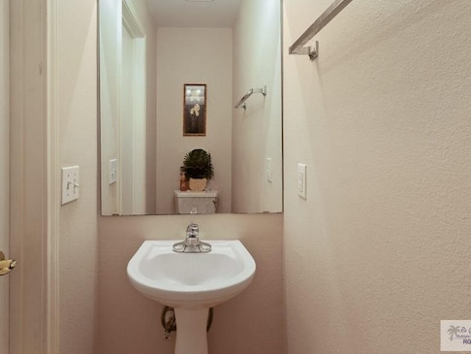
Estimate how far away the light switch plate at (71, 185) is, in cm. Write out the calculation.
Edges: (70, 166), (70, 202)
Physical size ≈ 12.2 cm
Apparent size = 202 - 166 = 36 px
Focal length ≈ 290 px
Distance = focal length × physical size / apparent size = 290 × 12.2 / 36 = 98.3 cm
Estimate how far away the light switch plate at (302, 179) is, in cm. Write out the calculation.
Edges: (302, 163), (302, 198)
Physical size ≈ 13.1 cm
Apparent size = 198 - 163 = 35 px
Distance = focal length × physical size / apparent size = 290 × 13.1 / 35 = 108.5 cm
